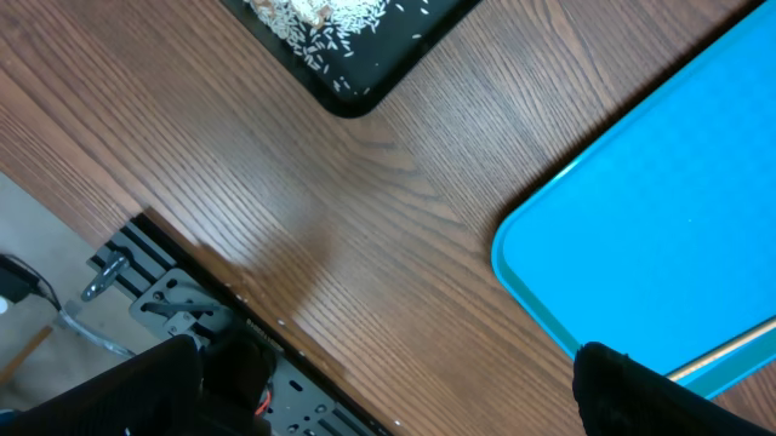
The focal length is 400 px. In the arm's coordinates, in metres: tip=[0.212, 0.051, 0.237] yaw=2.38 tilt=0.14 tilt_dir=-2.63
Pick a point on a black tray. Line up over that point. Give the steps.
Black tray: at (386, 49)
Where the gripper would land: (377, 165)
Gap right in the image ≈ 0.007 m
Gap up in the image ≈ 0.091 m
Image right, in the arm's axes = (cos(yaw), sin(yaw)) = (cos(2.38), sin(2.38)) = (-0.724, 0.690)
Image up, in the arm's axes = (-sin(yaw), cos(yaw)) = (-0.690, -0.724)
Move = gap right × image right + gap up × image up = 0.007 × (-0.724, 0.690) + 0.091 × (-0.690, -0.724) = (-0.068, -0.061) m
New position = tip + move = (0.212, 0.051) + (-0.068, -0.061) = (0.144, -0.010) m
Distance to move = √((-0.068)² + (-0.061)²) = 0.091 m
Lined up before the move (within 0.02 m)? 0.091 ≥ 0.02, so no
